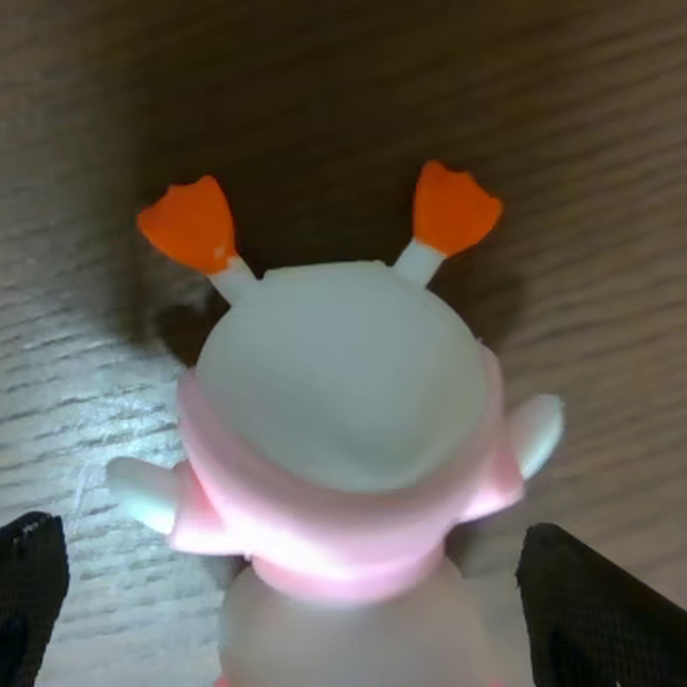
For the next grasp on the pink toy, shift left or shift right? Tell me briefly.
Right, judging by the image.
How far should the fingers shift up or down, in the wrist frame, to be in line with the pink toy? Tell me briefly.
Move 2.0 centimeters up.
